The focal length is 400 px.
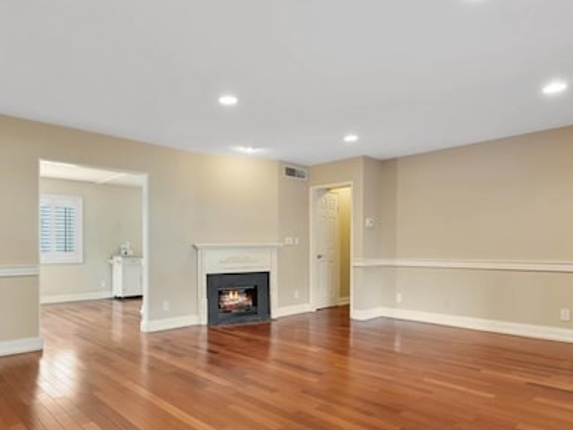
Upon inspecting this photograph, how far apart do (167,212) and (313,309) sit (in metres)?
3.07

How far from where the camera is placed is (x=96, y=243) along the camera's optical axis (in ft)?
27.6

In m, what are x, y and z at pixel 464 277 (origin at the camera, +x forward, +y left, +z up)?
(5.61, -2.50, -0.90)

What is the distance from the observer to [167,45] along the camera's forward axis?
2.79 metres

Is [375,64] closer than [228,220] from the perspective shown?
Yes

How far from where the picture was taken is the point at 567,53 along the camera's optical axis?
118 inches

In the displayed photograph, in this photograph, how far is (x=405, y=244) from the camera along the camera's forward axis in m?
6.29

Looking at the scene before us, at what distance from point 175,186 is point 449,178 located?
3.95 m

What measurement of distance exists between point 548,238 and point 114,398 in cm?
511

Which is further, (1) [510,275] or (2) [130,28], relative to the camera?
(1) [510,275]

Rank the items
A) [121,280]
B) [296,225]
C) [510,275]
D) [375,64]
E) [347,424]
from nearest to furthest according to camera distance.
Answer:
[347,424], [375,64], [510,275], [296,225], [121,280]

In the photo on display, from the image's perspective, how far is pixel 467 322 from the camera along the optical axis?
18.0ft

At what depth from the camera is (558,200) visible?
4931mm

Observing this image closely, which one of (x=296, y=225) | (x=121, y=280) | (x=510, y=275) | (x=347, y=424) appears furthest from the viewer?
(x=121, y=280)

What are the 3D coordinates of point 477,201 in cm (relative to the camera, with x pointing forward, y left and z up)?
(561, -264, 16)

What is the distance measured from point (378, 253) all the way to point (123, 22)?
497 centimetres

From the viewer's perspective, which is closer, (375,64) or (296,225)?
(375,64)

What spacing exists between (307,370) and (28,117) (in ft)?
12.9

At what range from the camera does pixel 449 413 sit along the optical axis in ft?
8.68

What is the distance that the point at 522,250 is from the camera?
515 centimetres

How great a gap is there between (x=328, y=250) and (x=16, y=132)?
5.03 metres

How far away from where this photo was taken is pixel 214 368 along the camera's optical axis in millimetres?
3601

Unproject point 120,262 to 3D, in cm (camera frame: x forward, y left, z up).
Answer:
(819, 351, -103)
